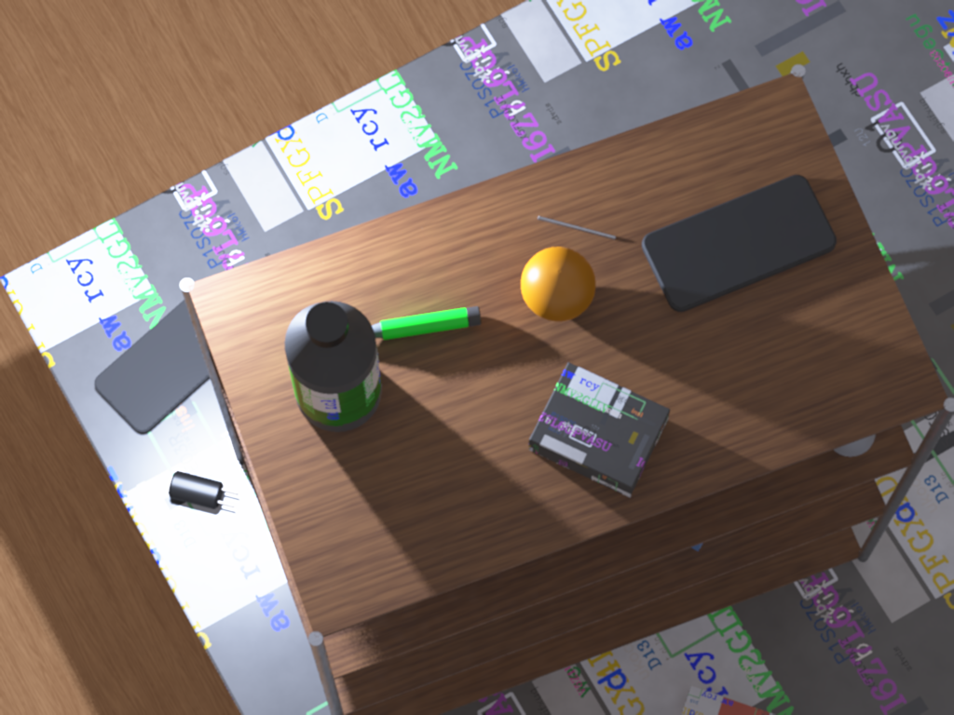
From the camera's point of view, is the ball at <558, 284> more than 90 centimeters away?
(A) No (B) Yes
(B) Yes
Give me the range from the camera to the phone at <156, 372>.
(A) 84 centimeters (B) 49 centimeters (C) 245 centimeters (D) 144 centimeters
(C) 245 centimeters
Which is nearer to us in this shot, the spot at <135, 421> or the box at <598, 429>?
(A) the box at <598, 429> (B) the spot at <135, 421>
(A) the box at <598, 429>
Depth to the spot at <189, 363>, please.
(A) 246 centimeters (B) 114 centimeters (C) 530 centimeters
(A) 246 centimeters
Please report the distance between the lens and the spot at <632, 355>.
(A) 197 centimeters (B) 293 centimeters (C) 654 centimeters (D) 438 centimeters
(A) 197 centimeters
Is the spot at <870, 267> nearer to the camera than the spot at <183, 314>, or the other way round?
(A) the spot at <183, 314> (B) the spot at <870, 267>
(B) the spot at <870, 267>
